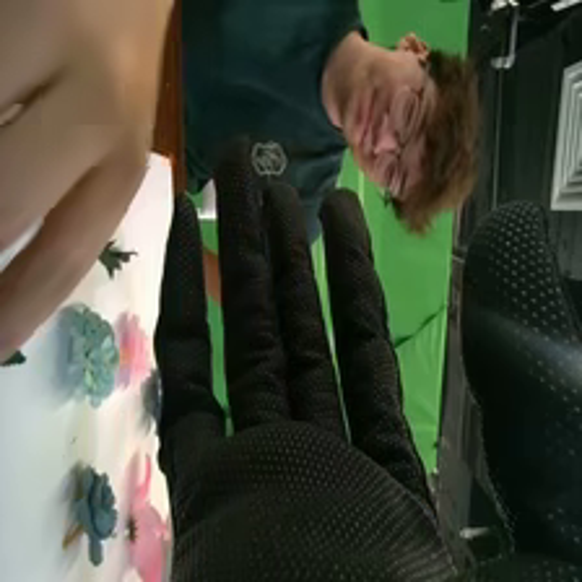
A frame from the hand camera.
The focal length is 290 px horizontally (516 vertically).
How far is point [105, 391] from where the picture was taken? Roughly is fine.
Around 240 millimetres.
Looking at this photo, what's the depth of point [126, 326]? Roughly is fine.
Around 318 millimetres.
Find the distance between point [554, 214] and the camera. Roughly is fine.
Around 2183 millimetres.
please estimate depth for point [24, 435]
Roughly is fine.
Around 195 millimetres.
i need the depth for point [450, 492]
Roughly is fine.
Around 2762 millimetres.
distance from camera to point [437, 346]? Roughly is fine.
Around 1524 millimetres.
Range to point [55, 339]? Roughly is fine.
Around 220 millimetres.
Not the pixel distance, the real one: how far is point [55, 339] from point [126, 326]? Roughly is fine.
Around 98 millimetres.
